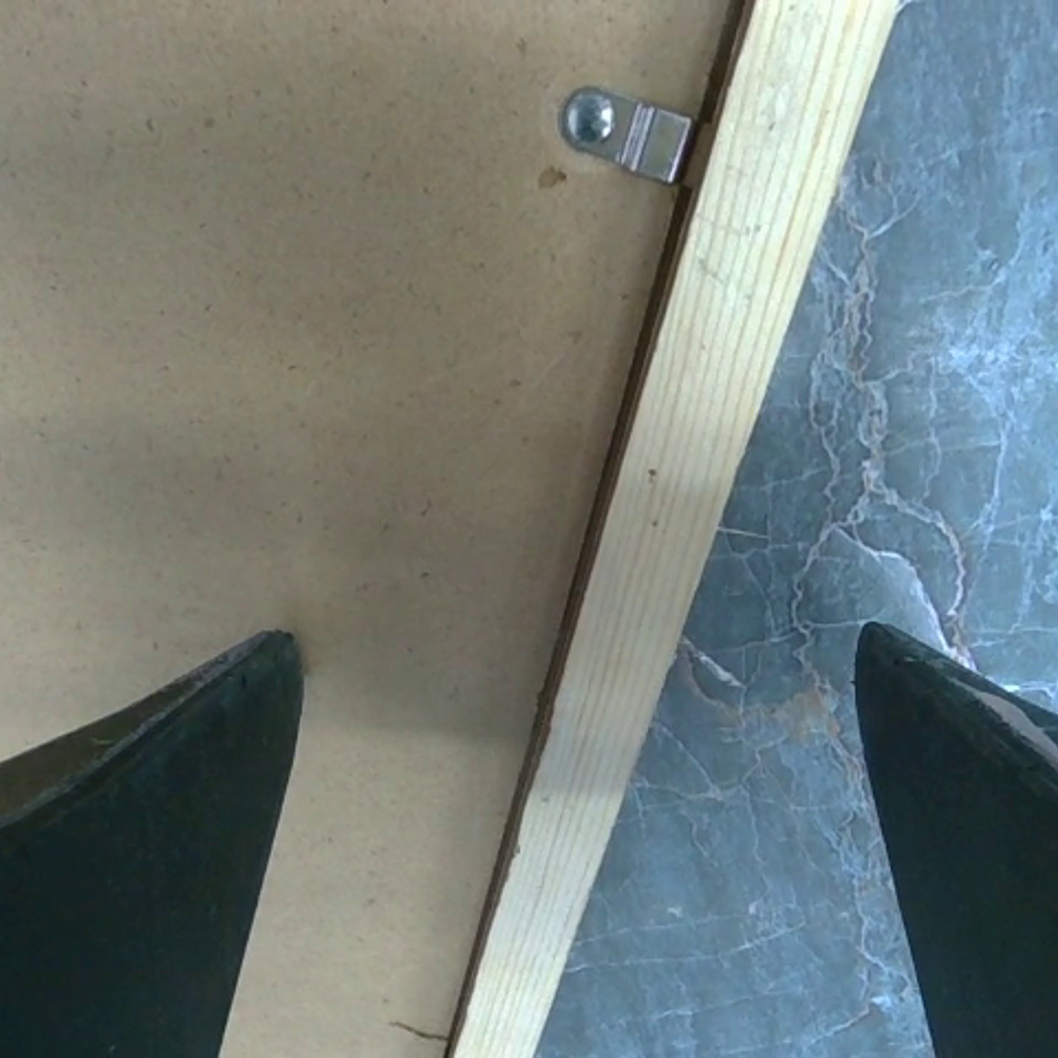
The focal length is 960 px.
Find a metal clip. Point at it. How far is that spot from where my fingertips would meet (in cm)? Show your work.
Where the fingertips would meet: pixel (575, 651), depth ≈ 14.9 cm
Metal clip: pixel (622, 131), depth ≈ 11.4 cm
Forward = object depth - fingertip depth = 11.4 - 14.9 = -3.5 cm
Right of the fingertips ≈ 0.6 cm
Down from the fingertips ≈ -6.7 cm
Total distance = √(forward² + right² + down²) = √((-3.5)² + 0.6² + (-6.7)²) = 7.6 cm
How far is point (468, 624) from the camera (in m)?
0.149
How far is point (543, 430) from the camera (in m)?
0.134
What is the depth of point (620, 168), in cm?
11.8
